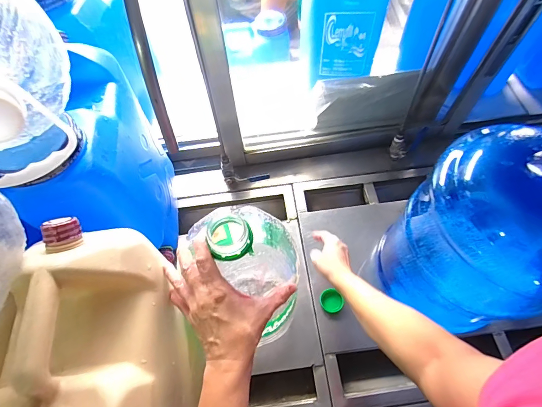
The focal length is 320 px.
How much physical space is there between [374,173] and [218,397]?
0.747 metres

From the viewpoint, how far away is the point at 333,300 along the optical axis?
28.23 inches

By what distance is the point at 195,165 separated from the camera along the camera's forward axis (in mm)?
940

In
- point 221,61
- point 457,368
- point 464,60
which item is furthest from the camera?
point 464,60

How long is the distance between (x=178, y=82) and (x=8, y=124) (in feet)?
3.246

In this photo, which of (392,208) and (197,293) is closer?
(197,293)

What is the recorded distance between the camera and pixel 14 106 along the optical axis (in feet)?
0.915

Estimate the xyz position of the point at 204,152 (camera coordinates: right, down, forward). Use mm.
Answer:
(-199, -151, 964)

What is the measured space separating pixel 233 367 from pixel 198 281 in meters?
0.103

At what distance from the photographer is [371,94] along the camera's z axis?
0.883 m

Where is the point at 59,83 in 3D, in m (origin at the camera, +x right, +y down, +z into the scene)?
(-0.250, -0.142, 0.382)

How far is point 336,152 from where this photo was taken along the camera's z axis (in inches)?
36.12

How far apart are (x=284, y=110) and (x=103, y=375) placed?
766 millimetres

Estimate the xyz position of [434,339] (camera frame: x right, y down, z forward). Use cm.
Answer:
(21.0, 17.4, 41.4)

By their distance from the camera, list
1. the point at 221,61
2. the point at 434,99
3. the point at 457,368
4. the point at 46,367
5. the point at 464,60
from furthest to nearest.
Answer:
the point at 434,99, the point at 464,60, the point at 221,61, the point at 457,368, the point at 46,367

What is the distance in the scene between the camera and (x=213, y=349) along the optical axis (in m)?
0.354

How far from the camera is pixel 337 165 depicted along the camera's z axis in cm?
93.1

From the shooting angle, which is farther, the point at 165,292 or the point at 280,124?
the point at 280,124

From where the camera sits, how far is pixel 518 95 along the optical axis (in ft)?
3.388

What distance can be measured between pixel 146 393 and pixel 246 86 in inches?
32.65

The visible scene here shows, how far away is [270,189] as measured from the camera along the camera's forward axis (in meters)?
0.888

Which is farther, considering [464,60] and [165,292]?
[464,60]

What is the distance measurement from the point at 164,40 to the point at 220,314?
1.026m
